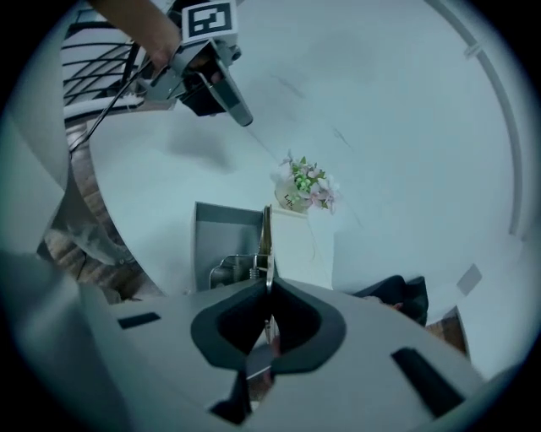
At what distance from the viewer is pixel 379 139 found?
0.377 m

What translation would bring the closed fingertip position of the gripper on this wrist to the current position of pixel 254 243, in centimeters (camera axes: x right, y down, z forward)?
(-2.8, 0.3, 15.2)

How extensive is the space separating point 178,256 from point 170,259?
1.4 cm

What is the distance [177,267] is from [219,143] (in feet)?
1.227

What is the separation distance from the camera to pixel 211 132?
1.202 ft

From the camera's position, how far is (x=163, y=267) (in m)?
0.141

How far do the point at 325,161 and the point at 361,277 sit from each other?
2.550 feet

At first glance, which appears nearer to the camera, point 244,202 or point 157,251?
point 157,251

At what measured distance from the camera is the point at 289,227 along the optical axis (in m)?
0.261

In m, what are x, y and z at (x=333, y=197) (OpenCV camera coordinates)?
(0.169, -0.051, 0.329)

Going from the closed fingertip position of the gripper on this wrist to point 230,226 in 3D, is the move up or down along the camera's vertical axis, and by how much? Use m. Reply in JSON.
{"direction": "up", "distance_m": 0.033}

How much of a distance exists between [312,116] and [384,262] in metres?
0.881

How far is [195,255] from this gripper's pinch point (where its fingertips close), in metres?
0.129

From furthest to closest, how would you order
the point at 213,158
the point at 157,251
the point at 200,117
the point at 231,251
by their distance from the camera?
the point at 200,117 → the point at 213,158 → the point at 231,251 → the point at 157,251

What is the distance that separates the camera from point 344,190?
0.532 metres

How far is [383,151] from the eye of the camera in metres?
0.390

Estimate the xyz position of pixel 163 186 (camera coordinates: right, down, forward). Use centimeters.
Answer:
(-20.0, -5.6, 19.1)

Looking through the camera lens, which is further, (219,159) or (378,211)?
(378,211)

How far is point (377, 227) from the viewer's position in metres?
0.539

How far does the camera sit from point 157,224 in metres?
0.160

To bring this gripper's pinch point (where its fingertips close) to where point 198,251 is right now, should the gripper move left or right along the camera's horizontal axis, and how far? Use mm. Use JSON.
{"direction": "left", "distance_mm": 109}

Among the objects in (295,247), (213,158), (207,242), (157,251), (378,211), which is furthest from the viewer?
(378,211)

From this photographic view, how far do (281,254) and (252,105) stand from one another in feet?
2.186

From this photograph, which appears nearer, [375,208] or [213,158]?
[213,158]

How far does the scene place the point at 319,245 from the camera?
47.1cm

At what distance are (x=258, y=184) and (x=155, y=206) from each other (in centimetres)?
28.6

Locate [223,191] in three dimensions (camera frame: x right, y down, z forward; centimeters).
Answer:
(-11.4, -6.0, 28.8)
